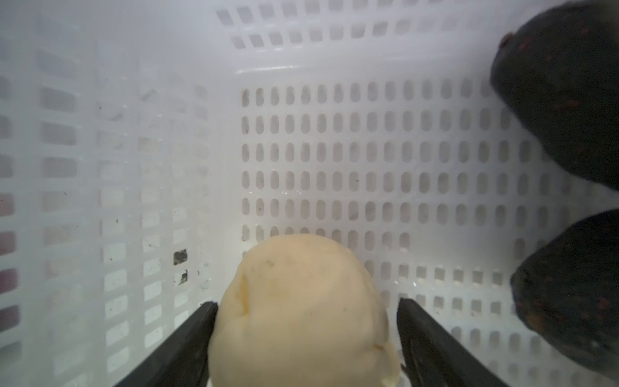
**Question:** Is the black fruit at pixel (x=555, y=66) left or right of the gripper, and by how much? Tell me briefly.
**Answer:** That's 91 mm right.

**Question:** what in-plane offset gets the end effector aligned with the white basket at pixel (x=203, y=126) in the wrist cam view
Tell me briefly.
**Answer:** Roughly 56 mm left and 61 mm up.

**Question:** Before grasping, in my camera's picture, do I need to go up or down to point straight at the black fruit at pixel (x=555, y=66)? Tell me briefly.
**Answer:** The answer is up.

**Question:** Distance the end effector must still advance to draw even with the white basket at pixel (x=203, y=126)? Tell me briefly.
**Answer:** Around 62 mm forward.

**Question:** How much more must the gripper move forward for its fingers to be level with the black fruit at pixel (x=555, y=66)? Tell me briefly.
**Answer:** 25 mm in the pointing direction.

